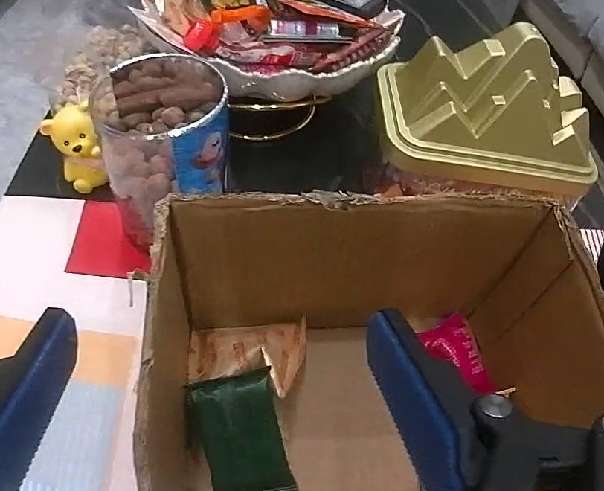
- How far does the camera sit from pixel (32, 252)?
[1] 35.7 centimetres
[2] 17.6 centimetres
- [1]
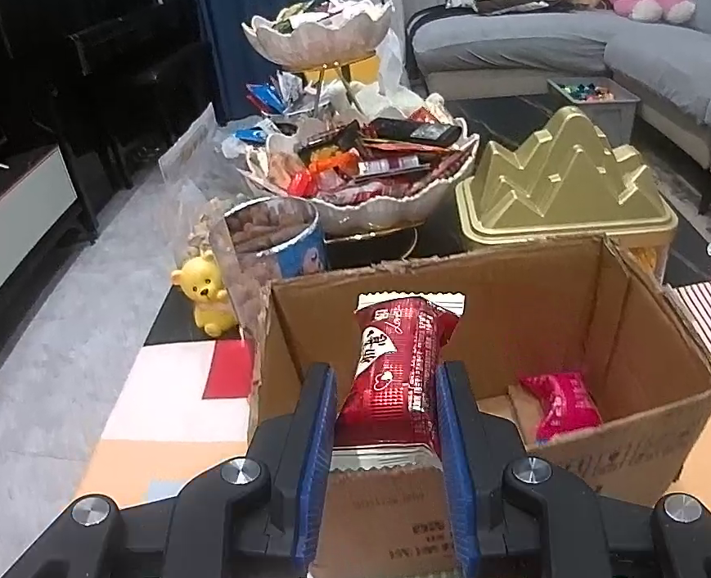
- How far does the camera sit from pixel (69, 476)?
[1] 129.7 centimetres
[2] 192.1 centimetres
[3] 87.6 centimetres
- [3]
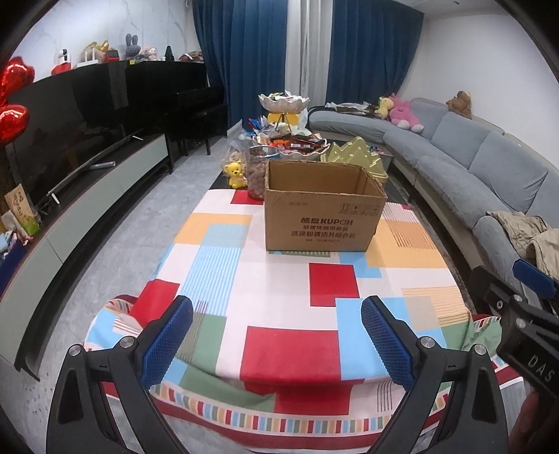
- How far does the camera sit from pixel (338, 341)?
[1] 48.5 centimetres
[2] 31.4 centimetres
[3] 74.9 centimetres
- [2]
